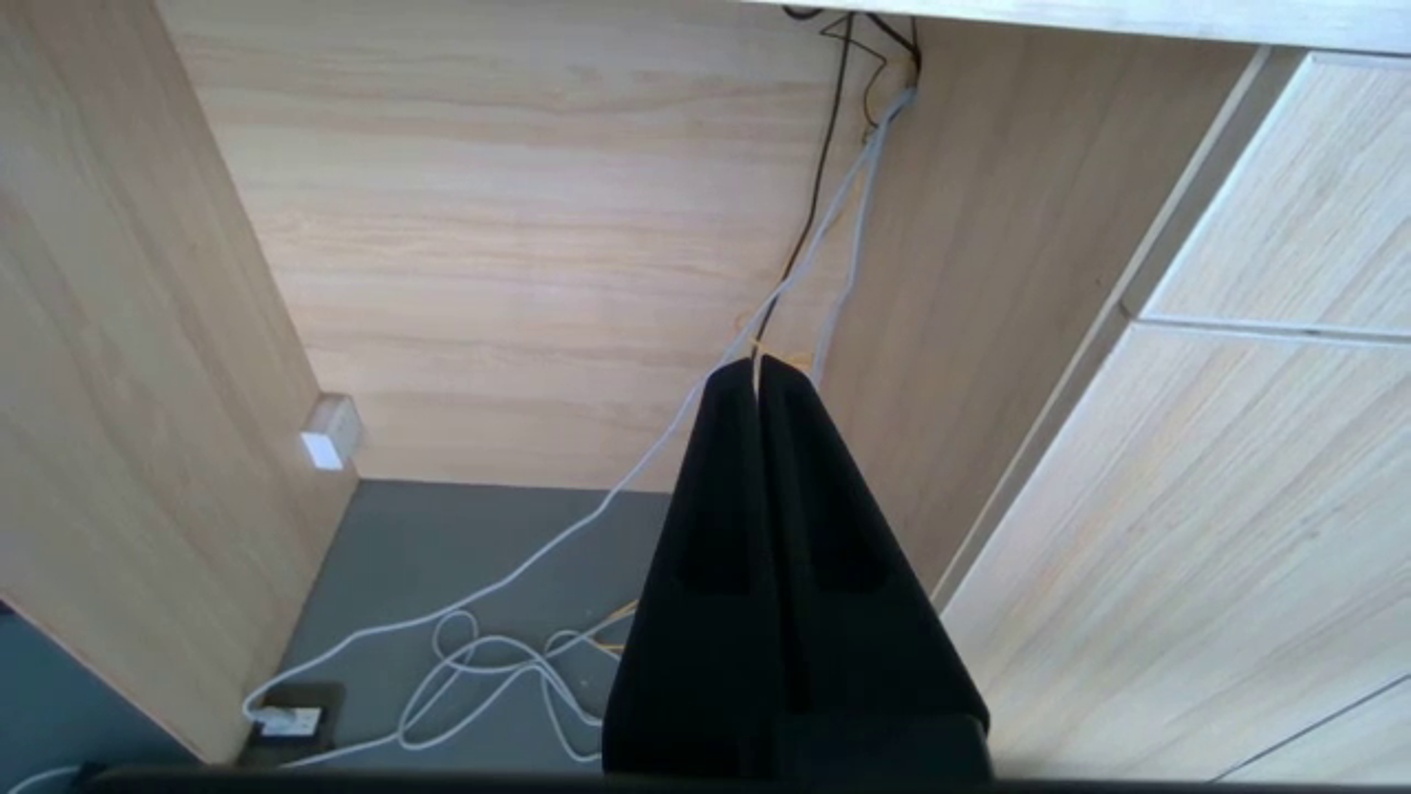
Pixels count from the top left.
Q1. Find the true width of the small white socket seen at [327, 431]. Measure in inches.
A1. 3.1 inches

